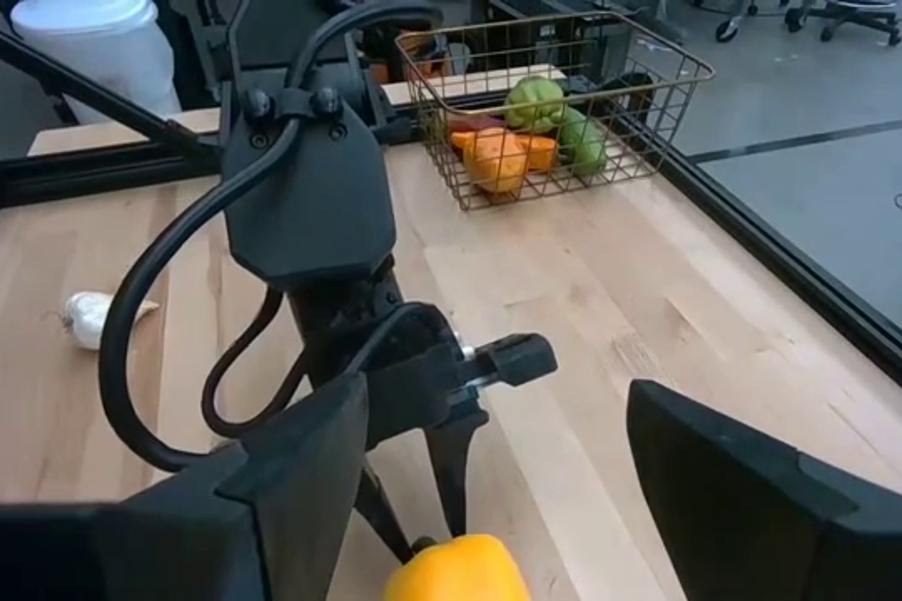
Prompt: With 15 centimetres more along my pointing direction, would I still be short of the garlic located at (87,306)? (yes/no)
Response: yes

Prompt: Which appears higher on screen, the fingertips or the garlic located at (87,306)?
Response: the garlic located at (87,306)

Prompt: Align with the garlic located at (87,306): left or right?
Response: left

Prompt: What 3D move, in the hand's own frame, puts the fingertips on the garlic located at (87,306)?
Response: 29.4 centimetres left, 9.2 centimetres down, 29.1 centimetres forward

